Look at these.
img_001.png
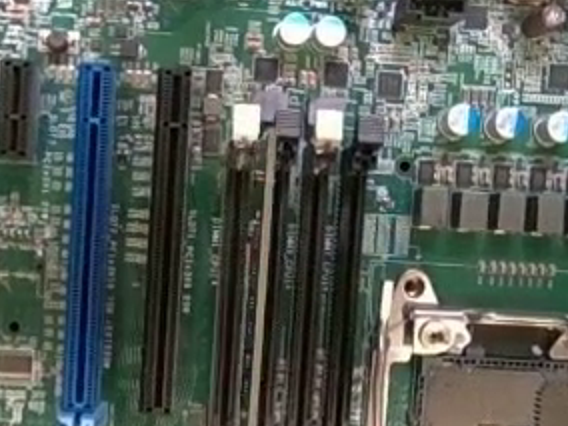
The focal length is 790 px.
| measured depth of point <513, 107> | 22.4 centimetres. |
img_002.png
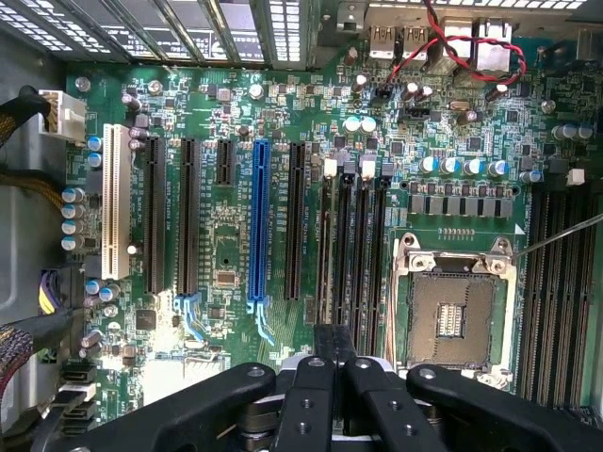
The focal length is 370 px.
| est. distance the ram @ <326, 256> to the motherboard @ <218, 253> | 6.3 centimetres. |
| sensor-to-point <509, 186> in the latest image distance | 21.7 centimetres. |
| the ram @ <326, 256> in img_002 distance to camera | 21.6 centimetres. |
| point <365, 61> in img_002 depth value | 20.9 centimetres. |
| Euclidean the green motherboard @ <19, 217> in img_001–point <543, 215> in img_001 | 13.8 centimetres. |
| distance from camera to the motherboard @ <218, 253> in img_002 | 21.8 centimetres. |
